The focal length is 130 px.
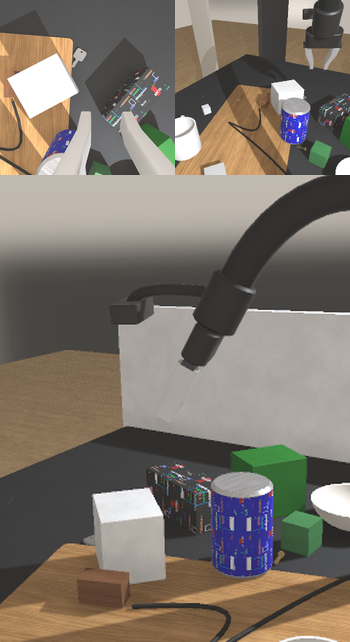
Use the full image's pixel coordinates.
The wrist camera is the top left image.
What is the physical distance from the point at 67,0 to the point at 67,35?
0.078 meters

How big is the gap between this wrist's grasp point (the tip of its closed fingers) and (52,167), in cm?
12.5

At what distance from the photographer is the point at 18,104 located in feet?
0.954

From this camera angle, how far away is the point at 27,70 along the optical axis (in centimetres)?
20.8

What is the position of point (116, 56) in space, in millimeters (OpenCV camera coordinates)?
(69, -71, 301)

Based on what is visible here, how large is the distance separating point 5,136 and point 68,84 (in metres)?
0.203

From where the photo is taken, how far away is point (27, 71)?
20.8cm

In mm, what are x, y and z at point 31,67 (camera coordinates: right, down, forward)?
(-90, -33, 208)

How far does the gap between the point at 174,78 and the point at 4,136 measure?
1.359 feet

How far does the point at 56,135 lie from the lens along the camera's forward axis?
279 mm

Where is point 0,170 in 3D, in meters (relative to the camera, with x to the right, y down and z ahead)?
(-0.194, 0.185, 0.292)

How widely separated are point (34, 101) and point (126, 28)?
256 millimetres

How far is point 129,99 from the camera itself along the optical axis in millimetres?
242

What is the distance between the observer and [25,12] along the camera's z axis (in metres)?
0.290

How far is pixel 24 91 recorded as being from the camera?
209 mm

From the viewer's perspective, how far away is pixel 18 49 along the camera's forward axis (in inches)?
11.35

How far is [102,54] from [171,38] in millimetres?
174

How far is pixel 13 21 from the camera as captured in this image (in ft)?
0.948

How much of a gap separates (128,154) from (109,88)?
0.543 ft
